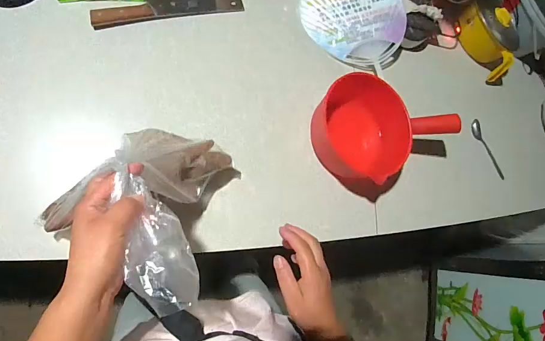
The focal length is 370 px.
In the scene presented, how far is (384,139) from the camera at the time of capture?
2.238 ft

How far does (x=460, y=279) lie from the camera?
4.257 ft

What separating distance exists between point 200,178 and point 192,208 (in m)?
0.082

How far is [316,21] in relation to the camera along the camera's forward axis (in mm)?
699

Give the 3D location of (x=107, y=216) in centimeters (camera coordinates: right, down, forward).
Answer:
(-14.0, 3.9, 29.1)

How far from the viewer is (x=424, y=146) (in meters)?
0.725

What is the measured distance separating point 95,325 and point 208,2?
596 millimetres

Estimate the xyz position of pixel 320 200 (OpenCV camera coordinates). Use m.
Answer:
(0.086, 0.051, 0.647)

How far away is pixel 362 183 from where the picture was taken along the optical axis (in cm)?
67.0

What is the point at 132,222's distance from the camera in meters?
0.304

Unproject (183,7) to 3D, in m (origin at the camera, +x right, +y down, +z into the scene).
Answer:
(-0.150, -0.308, 0.632)

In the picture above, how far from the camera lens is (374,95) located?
62.3cm

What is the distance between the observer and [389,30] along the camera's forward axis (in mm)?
697

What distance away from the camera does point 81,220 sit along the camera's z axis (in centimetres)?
28.7
